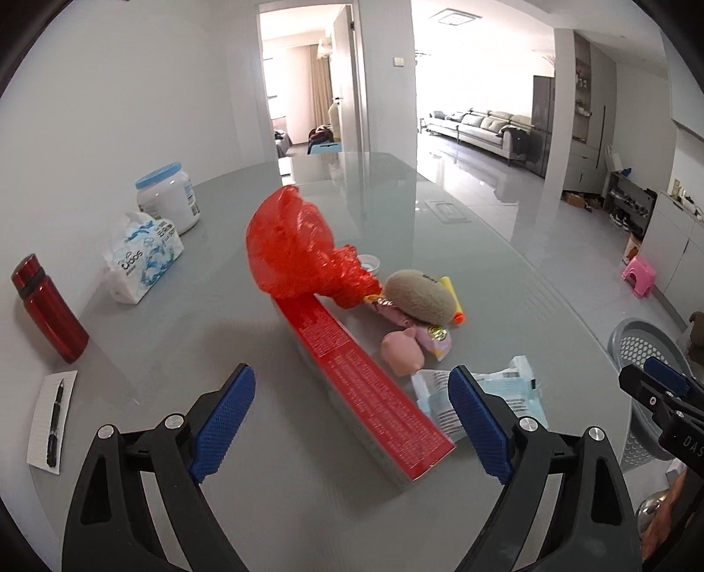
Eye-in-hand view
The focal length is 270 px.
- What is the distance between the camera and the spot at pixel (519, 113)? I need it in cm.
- Roughly 320.1 cm
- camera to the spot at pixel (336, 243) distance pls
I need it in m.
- Roughly 0.420 m
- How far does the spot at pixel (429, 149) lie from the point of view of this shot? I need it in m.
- Roughly 4.134 m
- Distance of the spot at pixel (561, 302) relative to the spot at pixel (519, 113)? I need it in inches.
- Roughly 197.5 in
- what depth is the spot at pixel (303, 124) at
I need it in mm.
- Roughly 4767 mm
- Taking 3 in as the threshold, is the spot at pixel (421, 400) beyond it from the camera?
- Yep
